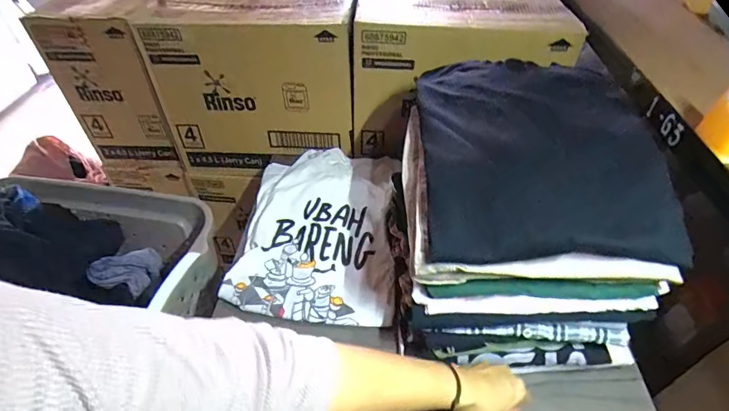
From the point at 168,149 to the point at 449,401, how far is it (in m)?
0.84

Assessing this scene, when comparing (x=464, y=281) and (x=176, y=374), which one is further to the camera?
(x=464, y=281)

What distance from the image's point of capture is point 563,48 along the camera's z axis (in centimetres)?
71.1

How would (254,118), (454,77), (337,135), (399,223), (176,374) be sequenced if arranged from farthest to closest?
(254,118) → (337,135) → (399,223) → (454,77) → (176,374)

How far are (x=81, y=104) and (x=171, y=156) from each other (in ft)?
0.67

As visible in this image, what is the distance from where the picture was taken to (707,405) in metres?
0.58

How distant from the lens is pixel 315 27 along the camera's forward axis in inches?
29.22

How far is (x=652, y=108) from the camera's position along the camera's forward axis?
534mm

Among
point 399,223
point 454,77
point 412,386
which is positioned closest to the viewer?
point 412,386

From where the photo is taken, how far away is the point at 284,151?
35.95 inches

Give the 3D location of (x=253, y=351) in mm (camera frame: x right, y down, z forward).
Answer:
(-76, 99, 285)

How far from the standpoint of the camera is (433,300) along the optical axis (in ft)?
1.62

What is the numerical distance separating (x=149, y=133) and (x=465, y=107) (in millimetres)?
738

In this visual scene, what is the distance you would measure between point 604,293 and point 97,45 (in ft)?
3.00

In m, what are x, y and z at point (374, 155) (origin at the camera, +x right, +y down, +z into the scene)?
(0.023, -0.109, 0.916)

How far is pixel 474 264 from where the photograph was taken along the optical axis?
1.356 feet

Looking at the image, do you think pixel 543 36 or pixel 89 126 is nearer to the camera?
pixel 543 36

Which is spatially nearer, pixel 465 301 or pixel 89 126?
pixel 465 301

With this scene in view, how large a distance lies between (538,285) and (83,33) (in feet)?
2.86

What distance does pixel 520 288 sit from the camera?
451 millimetres

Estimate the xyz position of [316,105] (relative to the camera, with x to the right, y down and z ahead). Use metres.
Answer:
(-0.112, -0.235, 0.977)

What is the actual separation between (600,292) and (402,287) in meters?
0.25

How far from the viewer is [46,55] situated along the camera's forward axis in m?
0.80
